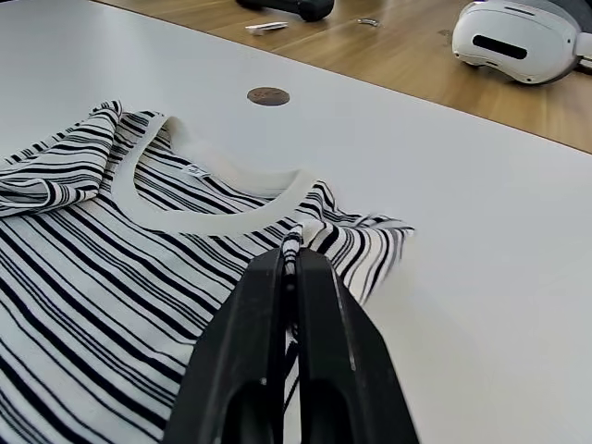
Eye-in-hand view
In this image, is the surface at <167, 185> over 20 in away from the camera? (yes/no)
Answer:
No.
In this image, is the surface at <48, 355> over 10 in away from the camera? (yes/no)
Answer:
No.
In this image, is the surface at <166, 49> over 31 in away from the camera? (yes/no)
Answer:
No.
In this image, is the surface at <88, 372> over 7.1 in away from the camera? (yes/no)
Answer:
No.
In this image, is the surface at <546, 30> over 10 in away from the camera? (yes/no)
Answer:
Yes.
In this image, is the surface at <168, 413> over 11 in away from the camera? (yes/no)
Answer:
No.
